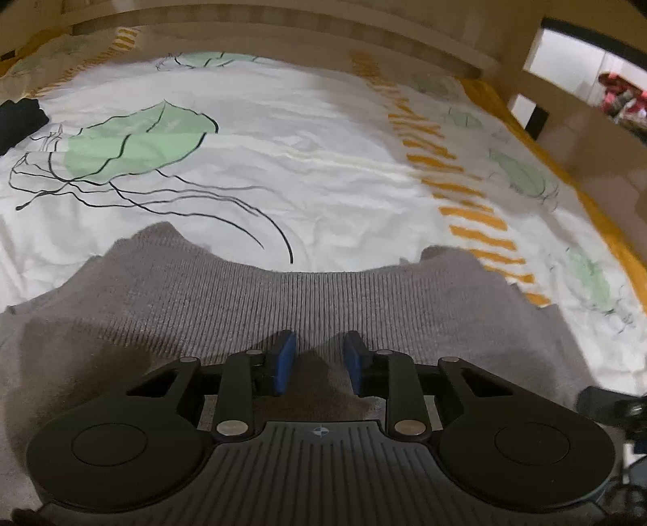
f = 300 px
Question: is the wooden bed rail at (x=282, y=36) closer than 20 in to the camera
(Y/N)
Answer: N

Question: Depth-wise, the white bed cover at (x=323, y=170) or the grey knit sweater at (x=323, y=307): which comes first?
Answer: grey knit sweater

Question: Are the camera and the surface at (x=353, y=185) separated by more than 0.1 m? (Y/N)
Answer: Y

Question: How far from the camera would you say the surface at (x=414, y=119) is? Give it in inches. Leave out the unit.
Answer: 19.2

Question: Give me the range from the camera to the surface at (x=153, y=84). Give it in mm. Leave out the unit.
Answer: 404

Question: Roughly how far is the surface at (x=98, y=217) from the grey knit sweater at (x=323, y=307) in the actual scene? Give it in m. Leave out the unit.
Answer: 0.206

